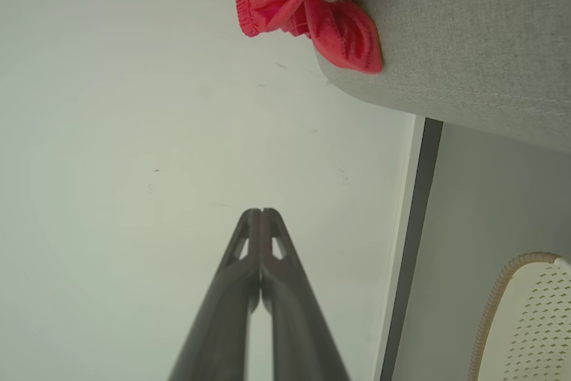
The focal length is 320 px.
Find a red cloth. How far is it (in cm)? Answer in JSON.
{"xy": [280, 3], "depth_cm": 21.8}
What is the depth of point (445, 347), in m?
0.705
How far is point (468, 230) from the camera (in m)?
0.614
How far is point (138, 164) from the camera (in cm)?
61.2
